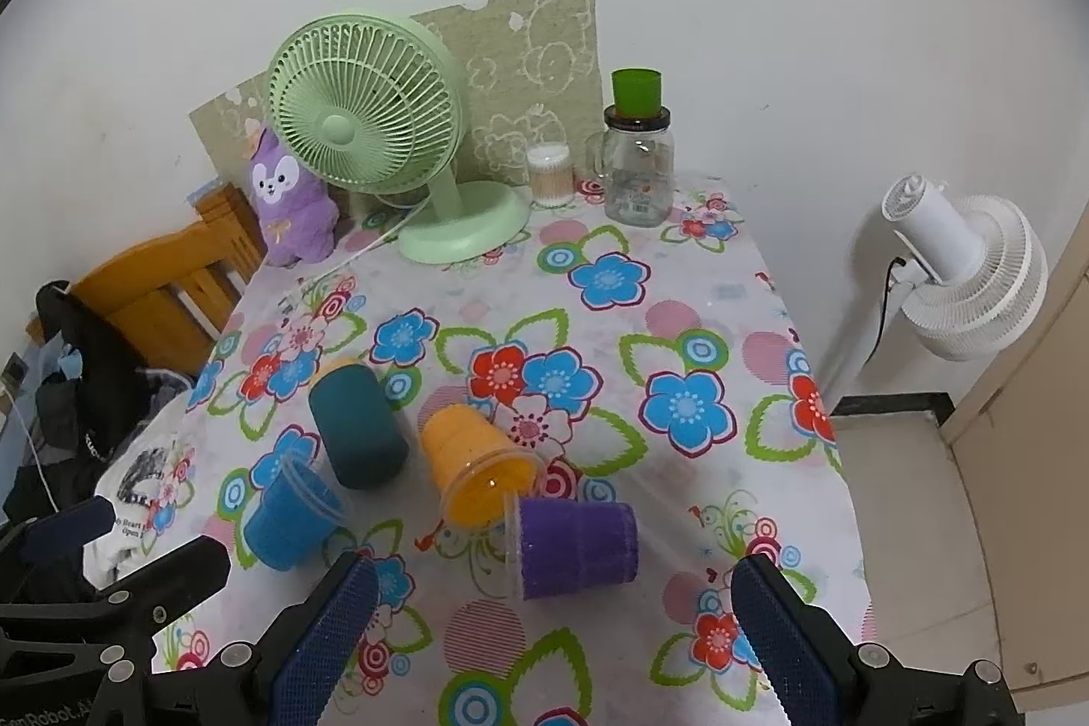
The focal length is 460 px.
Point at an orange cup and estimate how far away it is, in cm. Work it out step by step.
Position in the image: (480, 467)
Endpoints: (441, 508), (500, 430)
Apparent span = √((500 − 441)² + (508 − 430)²) = 98 px
Actual span ≈ 6.5 cm
Distance = focal length × actual span ÷ apparent span = 460 × 6.5 ÷ 98 = 30.5 cm
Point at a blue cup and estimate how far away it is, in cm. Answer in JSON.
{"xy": [304, 504], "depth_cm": 29.8}
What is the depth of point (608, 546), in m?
0.267
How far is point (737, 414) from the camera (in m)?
0.363
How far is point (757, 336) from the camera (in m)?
0.404
